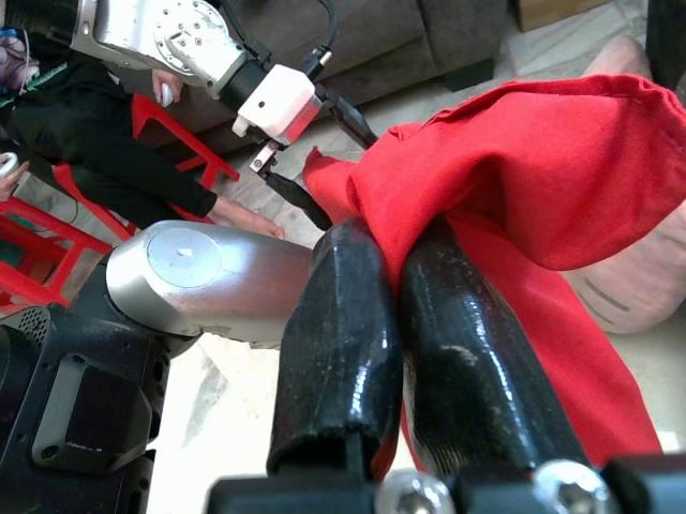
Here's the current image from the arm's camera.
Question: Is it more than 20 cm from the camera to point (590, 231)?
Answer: No

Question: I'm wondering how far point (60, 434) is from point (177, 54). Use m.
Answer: Around 0.252 m

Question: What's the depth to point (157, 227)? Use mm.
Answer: Around 301 mm

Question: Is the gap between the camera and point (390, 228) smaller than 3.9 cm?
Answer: No

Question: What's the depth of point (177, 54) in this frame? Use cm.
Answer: Around 31.1 cm

